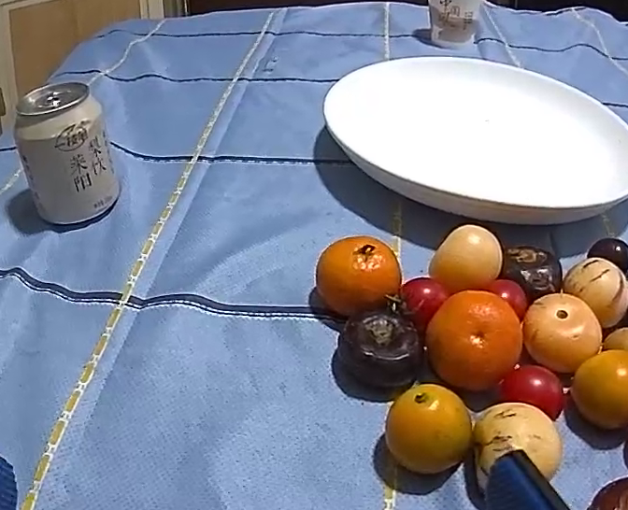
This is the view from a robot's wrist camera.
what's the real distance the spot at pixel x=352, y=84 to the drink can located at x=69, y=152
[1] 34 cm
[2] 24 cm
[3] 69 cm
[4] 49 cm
[2]

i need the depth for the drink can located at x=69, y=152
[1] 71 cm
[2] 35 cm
[2]

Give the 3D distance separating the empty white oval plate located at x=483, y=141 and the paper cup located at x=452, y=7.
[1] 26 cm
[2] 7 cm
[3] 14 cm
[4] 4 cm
[1]

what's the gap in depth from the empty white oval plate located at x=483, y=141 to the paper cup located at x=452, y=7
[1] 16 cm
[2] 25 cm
[1]

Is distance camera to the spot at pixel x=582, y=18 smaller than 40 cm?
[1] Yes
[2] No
[2]

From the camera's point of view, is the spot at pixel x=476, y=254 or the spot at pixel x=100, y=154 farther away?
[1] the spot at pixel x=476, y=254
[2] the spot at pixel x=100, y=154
[2]

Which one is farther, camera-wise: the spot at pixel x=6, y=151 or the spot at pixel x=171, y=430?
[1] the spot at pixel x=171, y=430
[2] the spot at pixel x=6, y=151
[2]

